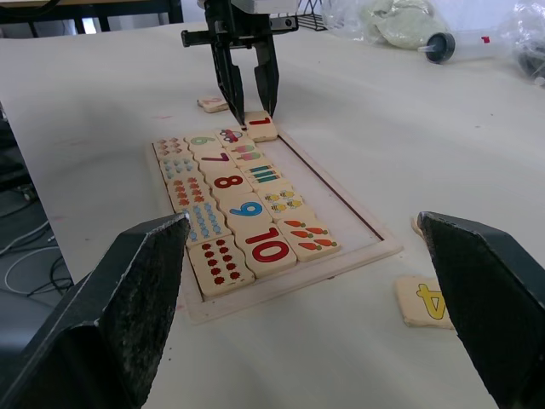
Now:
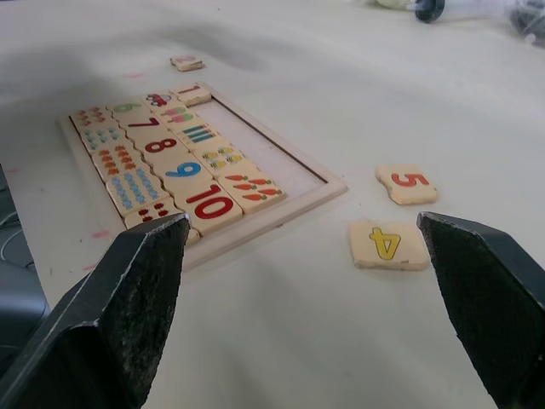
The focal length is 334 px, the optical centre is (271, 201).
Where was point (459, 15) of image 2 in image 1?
[468, 56]
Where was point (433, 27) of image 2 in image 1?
[443, 68]
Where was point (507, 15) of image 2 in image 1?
[516, 58]
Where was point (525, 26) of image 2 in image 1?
[535, 70]
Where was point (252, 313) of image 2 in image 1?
[320, 367]
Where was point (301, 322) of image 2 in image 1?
[369, 377]
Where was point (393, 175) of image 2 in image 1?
hidden
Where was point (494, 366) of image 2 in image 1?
on the gripper
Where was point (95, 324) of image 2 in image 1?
on the gripper
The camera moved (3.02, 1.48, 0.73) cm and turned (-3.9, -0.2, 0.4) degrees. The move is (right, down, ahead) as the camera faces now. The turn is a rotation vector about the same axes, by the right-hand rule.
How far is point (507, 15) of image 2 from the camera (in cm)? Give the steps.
Same point in image 1: (516, 58)
Lens distortion: too large to triangulate
Estimated depth ~ 48.8 cm
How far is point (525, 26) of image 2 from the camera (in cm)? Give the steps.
Same point in image 1: (535, 70)
Lens distortion: too large to triangulate
Estimated depth ~ 45.6 cm
